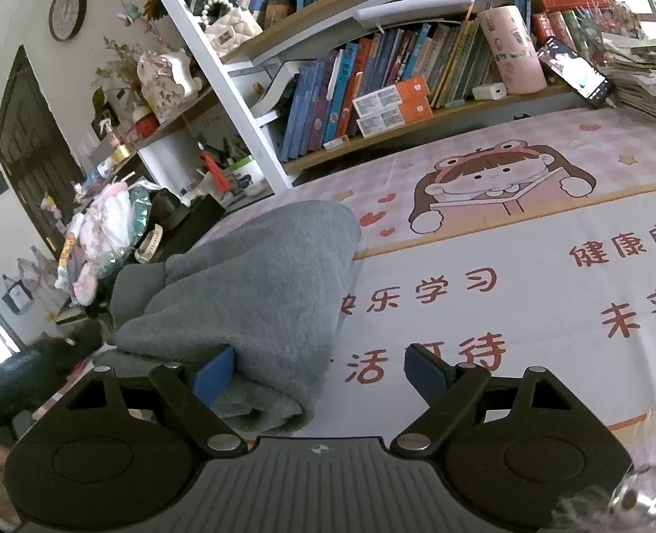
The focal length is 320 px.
camera-to-point (x=430, y=18) minus camera-to-point (x=464, y=228) in m? Format: JSON
=> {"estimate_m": 0.186}
What's the distance from my viewpoint to point (x=544, y=411) in m? Format: JSON
=> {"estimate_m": 0.057}
In terms of distance to the camera, which is greater: point (x=320, y=196) or point (x=266, y=401)? Format: JSON
=> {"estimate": "point (x=320, y=196)"}
How far into the scene is point (x=63, y=130), counting from the camera in m? Format: JSON
=> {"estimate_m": 1.144}
Point (x=561, y=435) is how far from the camera in m? Format: JSON
=> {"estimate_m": 0.048}
Please estimate how far point (x=266, y=401) lies from point (x=544, y=411). Use m. Format: JSON
=> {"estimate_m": 0.119}
